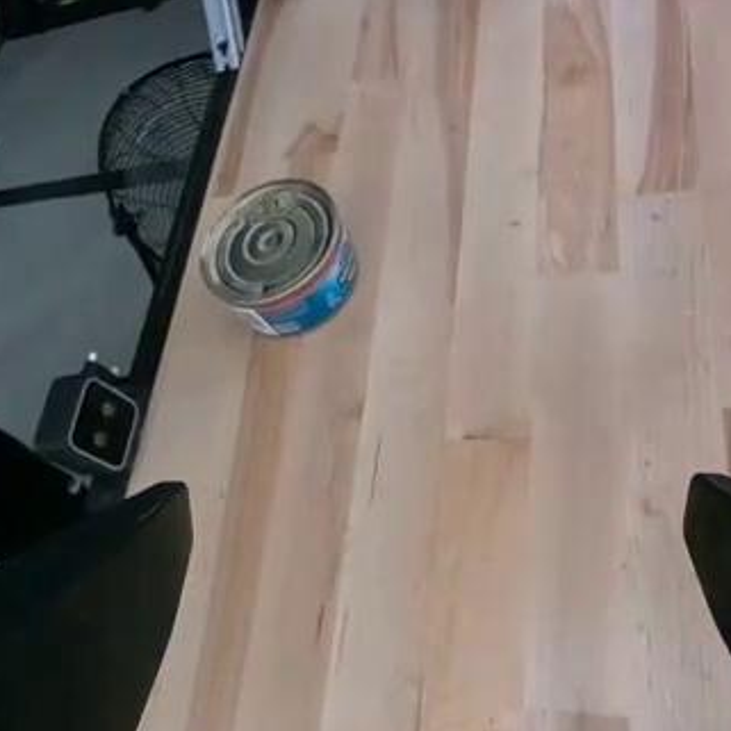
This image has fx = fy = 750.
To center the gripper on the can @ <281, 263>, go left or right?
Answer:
Left for the can @ <281, 263>.
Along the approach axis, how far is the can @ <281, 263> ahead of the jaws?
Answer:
I'd say 31.5 centimetres.
